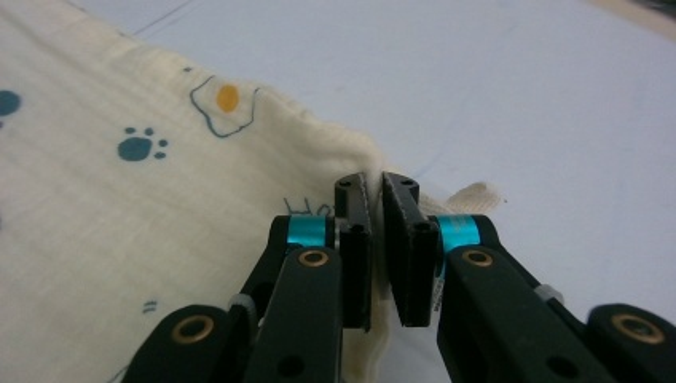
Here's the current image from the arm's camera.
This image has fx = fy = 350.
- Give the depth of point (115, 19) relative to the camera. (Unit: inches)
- 5.9 inches.
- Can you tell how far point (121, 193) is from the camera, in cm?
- 11.2 centimetres.
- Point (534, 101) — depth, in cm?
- 16.0 centimetres.
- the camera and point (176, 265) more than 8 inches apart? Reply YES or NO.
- NO.
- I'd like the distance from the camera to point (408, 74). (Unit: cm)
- 15.7 centimetres.
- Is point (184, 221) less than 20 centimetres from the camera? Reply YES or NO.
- YES.
